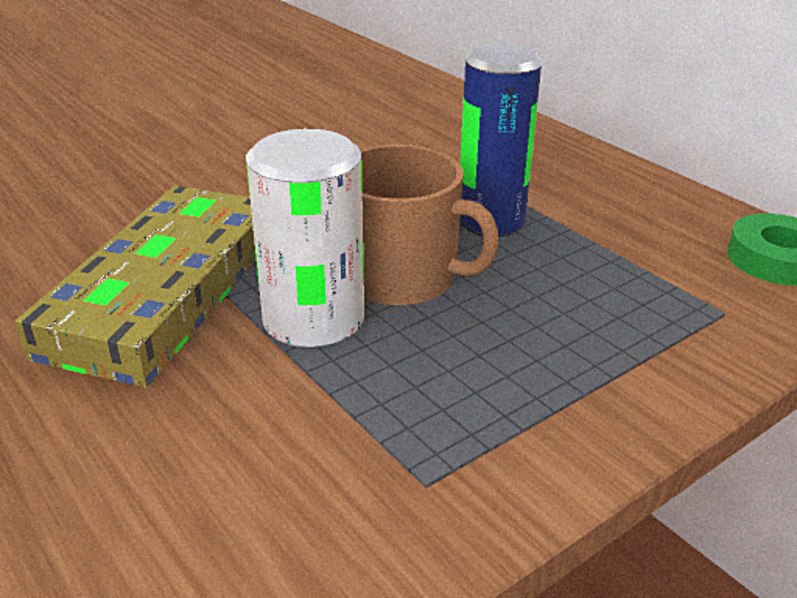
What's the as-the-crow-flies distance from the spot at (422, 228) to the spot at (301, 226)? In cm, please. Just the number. 9.3
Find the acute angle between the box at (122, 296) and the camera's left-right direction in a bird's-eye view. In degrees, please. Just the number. 72
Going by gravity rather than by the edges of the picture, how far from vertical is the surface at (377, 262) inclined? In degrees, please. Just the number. 2
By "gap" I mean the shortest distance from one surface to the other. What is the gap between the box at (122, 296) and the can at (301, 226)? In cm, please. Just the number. 3.5
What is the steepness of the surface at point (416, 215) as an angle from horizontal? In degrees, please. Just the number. 90
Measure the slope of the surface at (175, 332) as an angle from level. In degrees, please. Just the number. 90
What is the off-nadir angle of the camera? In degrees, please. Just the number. 56
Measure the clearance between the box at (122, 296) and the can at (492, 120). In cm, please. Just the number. 13.9
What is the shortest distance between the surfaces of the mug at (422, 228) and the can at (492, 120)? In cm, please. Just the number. 3.4
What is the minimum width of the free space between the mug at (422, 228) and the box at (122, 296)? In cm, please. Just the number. 6.0
